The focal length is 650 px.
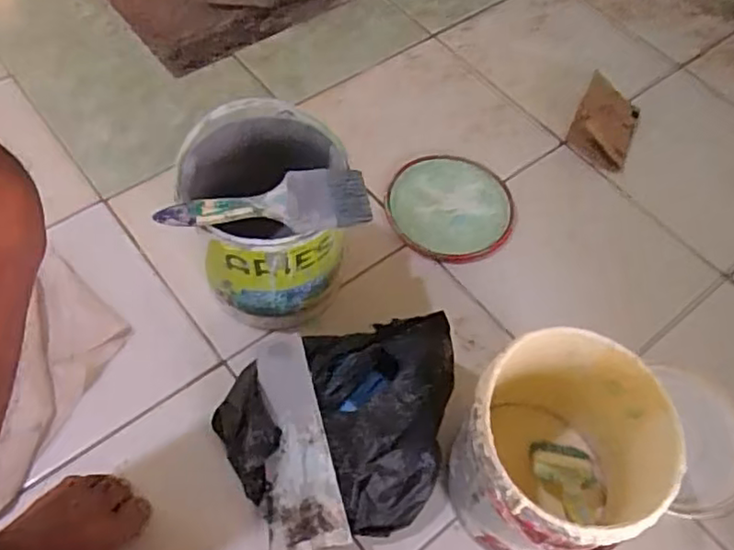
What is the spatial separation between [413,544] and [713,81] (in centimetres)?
89.6

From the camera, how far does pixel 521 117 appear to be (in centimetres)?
101.2

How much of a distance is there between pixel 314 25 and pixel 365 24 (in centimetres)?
9.1

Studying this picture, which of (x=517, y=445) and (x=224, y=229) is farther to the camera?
(x=517, y=445)

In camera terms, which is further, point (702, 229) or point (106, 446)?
point (702, 229)

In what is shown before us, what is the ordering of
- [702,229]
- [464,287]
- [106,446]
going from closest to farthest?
[106,446] → [464,287] → [702,229]

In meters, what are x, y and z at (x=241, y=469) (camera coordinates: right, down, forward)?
(-0.123, 0.190, 0.634)

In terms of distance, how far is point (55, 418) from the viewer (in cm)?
74.9

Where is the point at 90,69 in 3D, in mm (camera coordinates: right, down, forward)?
(-457, -340, 1072)

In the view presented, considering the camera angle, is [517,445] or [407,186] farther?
[407,186]

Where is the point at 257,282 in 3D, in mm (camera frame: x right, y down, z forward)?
(-120, 9, 708)

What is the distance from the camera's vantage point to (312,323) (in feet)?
2.71

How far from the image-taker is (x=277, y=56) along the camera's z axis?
108.8 centimetres

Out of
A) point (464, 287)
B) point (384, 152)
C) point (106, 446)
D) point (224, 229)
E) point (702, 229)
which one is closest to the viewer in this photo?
point (224, 229)

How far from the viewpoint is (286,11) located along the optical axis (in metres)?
1.15

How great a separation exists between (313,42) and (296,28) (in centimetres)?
4.7

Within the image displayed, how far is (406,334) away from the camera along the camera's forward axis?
2.150 feet

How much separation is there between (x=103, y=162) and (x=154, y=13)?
37.9cm

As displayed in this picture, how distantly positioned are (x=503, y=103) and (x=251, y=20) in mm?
456

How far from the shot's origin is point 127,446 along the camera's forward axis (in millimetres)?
715

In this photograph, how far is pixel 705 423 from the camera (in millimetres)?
733

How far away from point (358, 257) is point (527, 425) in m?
0.30

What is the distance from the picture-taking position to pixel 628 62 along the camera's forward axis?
1.11 metres
